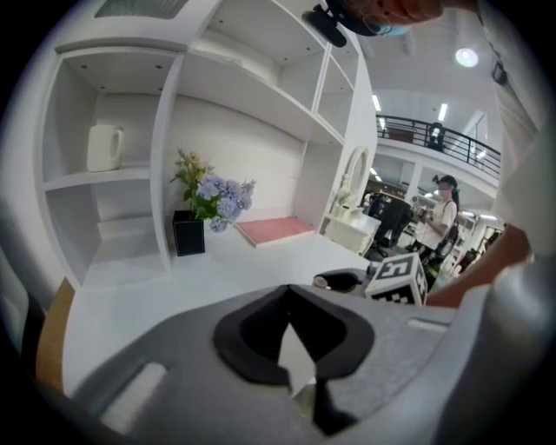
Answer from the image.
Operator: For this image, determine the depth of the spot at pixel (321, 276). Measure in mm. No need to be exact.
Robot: Roughly 263 mm.
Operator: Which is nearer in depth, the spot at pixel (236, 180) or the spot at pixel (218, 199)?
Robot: The spot at pixel (218, 199).
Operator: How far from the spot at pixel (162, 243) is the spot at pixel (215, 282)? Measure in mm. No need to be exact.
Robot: Roughly 168 mm.
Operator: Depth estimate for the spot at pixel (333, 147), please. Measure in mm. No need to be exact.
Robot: Roughly 641 mm.
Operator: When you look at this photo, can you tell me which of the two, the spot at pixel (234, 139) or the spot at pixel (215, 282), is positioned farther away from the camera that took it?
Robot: The spot at pixel (234, 139).
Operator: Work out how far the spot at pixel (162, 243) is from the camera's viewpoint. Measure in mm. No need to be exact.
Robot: Roughly 244 mm.
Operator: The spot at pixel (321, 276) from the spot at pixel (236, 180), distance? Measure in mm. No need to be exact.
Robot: Roughly 530 mm.
